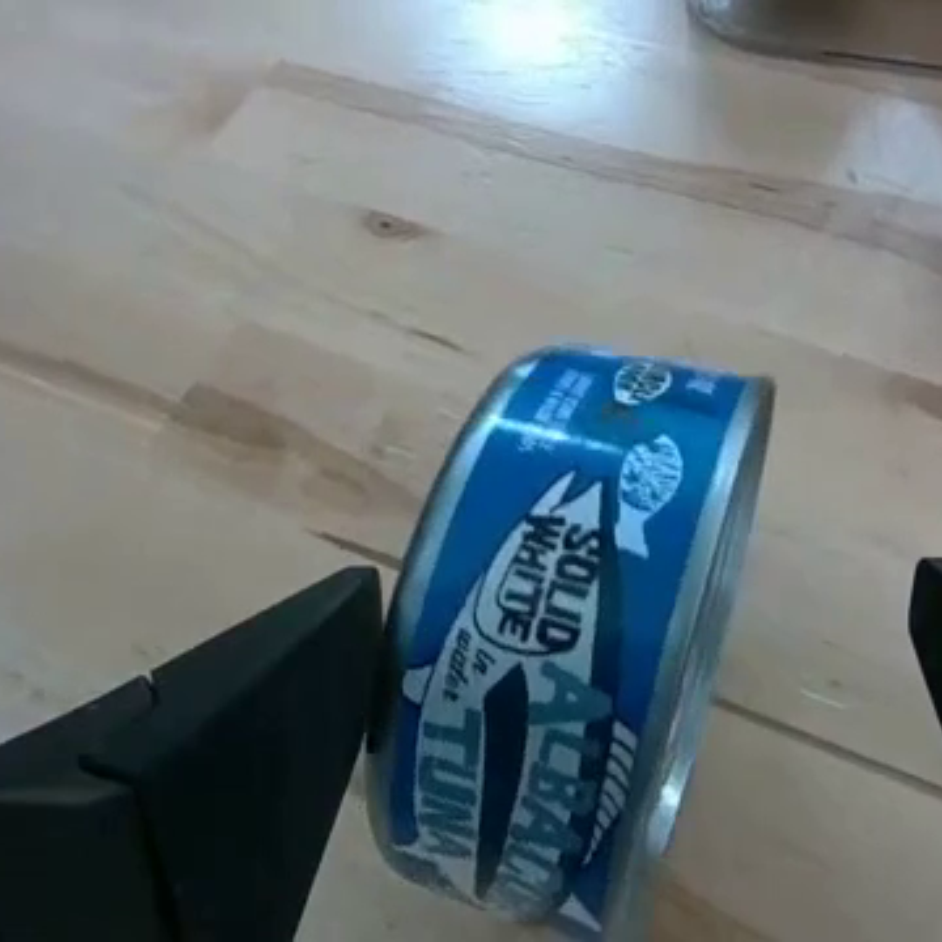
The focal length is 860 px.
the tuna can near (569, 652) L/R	left
